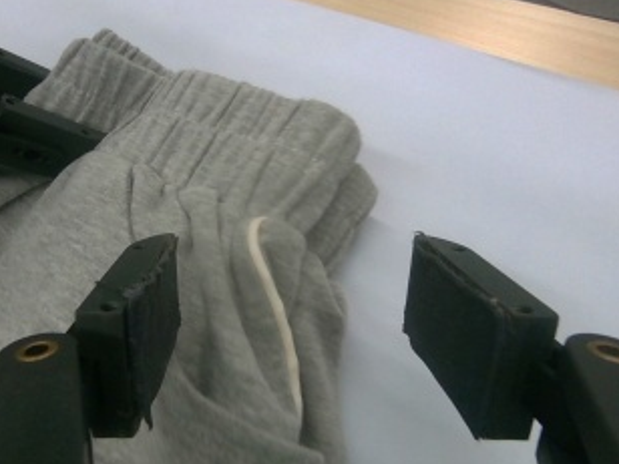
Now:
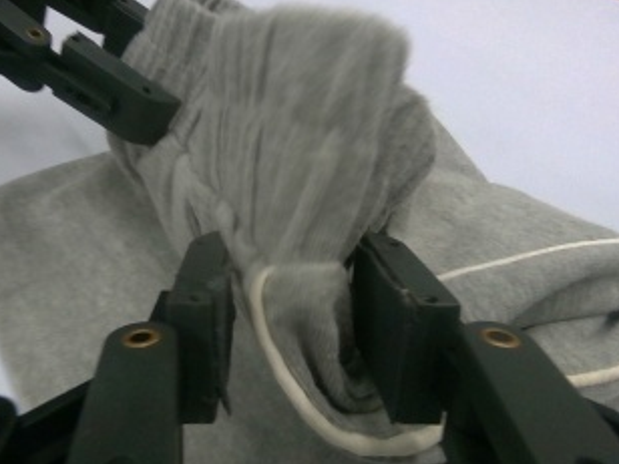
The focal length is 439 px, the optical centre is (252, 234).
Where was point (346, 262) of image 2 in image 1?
moved
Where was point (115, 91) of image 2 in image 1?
moved
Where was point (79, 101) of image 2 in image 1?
moved
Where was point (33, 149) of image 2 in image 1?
out of view
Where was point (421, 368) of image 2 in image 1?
on the gripper
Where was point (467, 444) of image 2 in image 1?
on the gripper
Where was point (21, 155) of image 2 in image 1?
out of view
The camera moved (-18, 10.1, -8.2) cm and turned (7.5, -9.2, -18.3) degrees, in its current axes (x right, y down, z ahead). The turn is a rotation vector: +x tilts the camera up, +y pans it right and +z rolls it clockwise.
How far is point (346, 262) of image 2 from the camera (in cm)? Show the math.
Match in image 1: it moved, so can't triangulate
Depth by eye ≈ 9.7 cm
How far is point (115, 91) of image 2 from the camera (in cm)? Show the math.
Match in image 1: it moved, so can't triangulate
Depth by eye ≈ 14.1 cm
